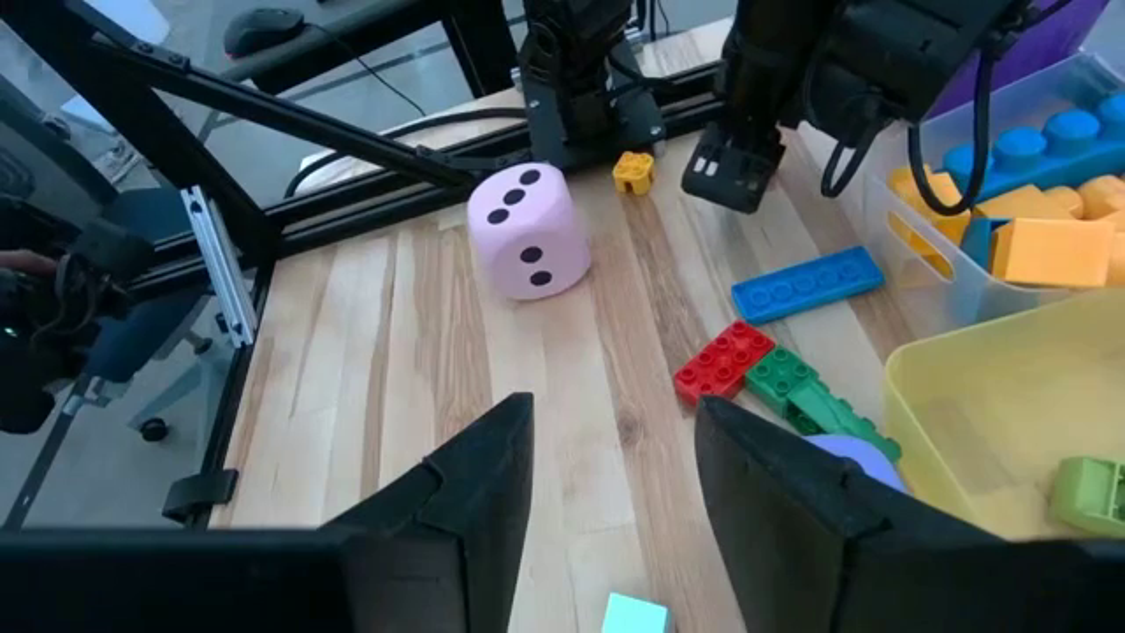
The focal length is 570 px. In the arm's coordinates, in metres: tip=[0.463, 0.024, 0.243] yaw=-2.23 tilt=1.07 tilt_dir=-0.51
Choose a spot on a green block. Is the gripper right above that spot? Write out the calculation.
Green block: at (1087, 498)
Going straight down, the gripper lands: below the image
Error right in the image ≈ 0.187 m
Error up in the image ≈ 0.053 m
Image right, in the arm's axes = (cos(yaw), sin(yaw)) = (cos(-2.23), sin(-2.23)) = (-0.612, -0.790)
Image up, in the arm's axes = (-sin(yaw), cos(yaw)) = (0.790, -0.612)
Move = error right × image right + error up × image up = 0.187 × (-0.612, -0.790) + 0.053 × (0.790, -0.612) = (-0.073, -0.180) m
New position = tip + move = (0.463, 0.024) + (-0.073, -0.180) = (0.390, -0.156) m
Length of the move = √((-0.073)² + (-0.180)²) = 0.194 m
Lined up (within 0.02 m)? 0.194 ≥ 0.02, so no
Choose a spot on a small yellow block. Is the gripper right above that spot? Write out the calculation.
Small yellow block: at (1052, 254)
Going straight down, the gripper lands: below the image
Error right in the image ≈ 0.190 m
Error up in the image ≈ 0.143 m
Image right, in the arm's axes = (cos(yaw), sin(yaw)) = (cos(-2.23), sin(-2.23)) = (-0.612, -0.790)
Image up, in the arm's axes = (-sin(yaw), cos(yaw)) = (0.790, -0.612)
Move = error right × image right + error up × image up = 0.190 × (-0.612, -0.790) + 0.143 × (0.790, -0.612) = (-0.003, -0.238) m
New position = tip + move = (0.463, 0.024) + (-0.003, -0.238) = (0.460, -0.214) m
Length of the move = √((-0.003)² + (-0.238)²) = 0.238 m
Lined up (within 0.02 m)? 0.238 ≥ 0.02, so no
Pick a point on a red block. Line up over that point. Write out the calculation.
Red block: at (712, 371)
Going straight down, the gripper lands: below the image
Error right in the image ≈ 0.025 m
Error up in the image ≈ 0.155 m
Image right, in the arm's axes = (cos(yaw), sin(yaw)) = (cos(-2.23), sin(-2.23)) = (-0.612, -0.790)
Image up, in the arm's axes = (-sin(yaw), cos(yaw)) = (0.790, -0.612)
Move = error right × image right + error up × image up = 0.025 × (-0.612, -0.790) + 0.155 × (0.790, -0.612) = (0.107, -0.115) m
New position = tip + move = (0.463, 0.024) + (0.107, -0.115) = (0.570, -0.091) m
Length of the move = √(0.107² + (-0.115)²) = 0.157 m
Lined up to begin with (within 0.02 m)? 0.157 ≥ 0.02, so no
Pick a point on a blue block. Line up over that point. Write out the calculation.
Blue block: at (783, 292)
Going straight down, the gripper lands: below the image
Error right in the image ≈ 0.083 m
Error up in the image ≈ 0.215 m
Image right, in the arm's axes = (cos(yaw), sin(yaw)) = (cos(-2.23), sin(-2.23)) = (-0.612, -0.790)
Image up, in the arm's axes = (-sin(yaw), cos(yaw)) = (0.790, -0.612)
Move = error right × image right + error up × image up = 0.083 × (-0.612, -0.790) + 0.215 × (0.790, -0.612) = (0.119, -0.197) m
New position = tip + move = (0.463, 0.024) + (0.119, -0.197) = (0.582, -0.173) m
Length of the move = √(0.119² + (-0.197)²) = 0.230 m
Lined up to begin with (within 0.02 m)? 0.230 ≥ 0.02, so no
